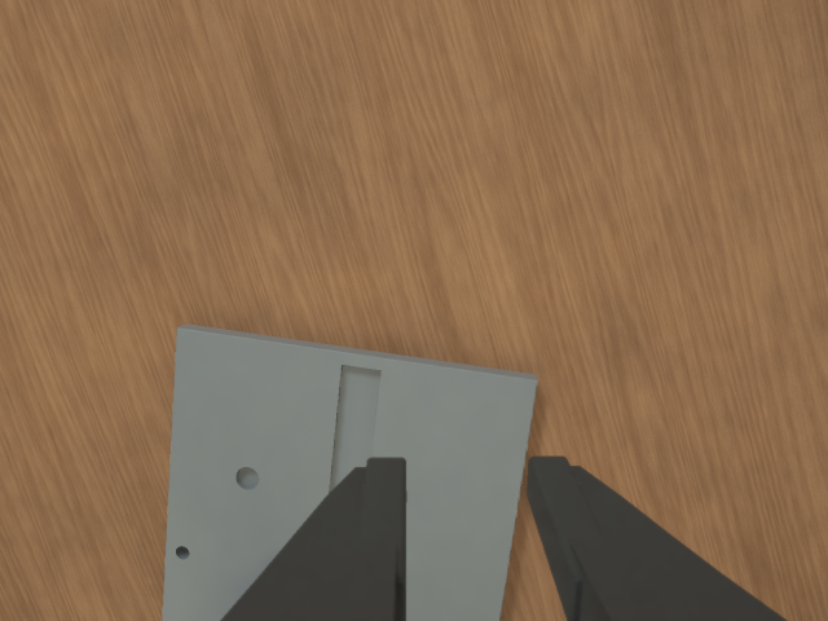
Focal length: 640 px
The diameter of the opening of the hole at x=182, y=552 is 0.7 cm.
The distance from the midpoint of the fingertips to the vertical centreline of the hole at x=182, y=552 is 18.7 cm.
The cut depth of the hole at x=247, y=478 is 0.3 cm.
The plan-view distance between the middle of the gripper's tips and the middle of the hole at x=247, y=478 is 13.5 cm.
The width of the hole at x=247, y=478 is 1.1 cm.
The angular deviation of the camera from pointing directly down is 12°.
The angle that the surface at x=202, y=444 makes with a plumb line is 90°.
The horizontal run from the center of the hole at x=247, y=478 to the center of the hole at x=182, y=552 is 5.3 cm.
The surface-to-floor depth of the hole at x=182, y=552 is 0.6 cm.
